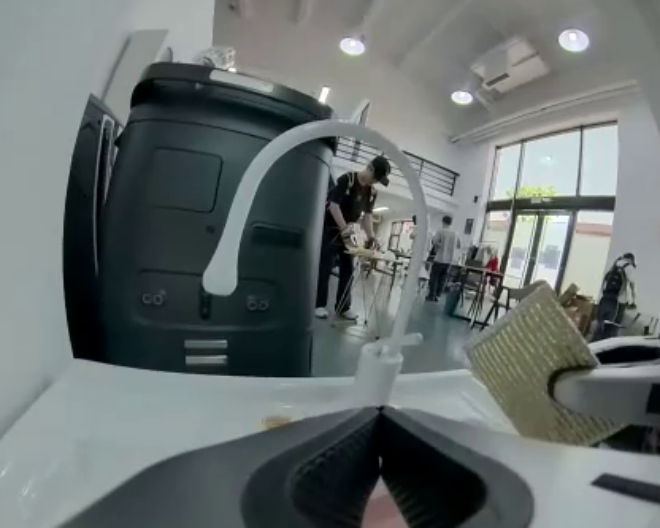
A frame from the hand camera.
In this image, the depth of the spot at pixel (313, 179) is roughly 588 millimetres.
Seen from the camera, the spot at pixel (483, 97) lies at a depth of 3894 millimetres.
The scrubber located at (543, 379) has a depth from the camera of 103 millimetres.
Seen from the camera, the dark bin located at (203, 232) lies at a depth of 491 millimetres.
A string stretched from the spot at pixel (435, 381) to the white arched faucet located at (226, 254) would measure 397 millimetres.
Between the white arched faucet located at (226, 254) and the spot at pixel (435, 381), the lens is nearest to the white arched faucet located at (226, 254).
Measured point to point, the scrubber located at (543, 379) and the dark bin located at (203, 232) are 575 millimetres apart.
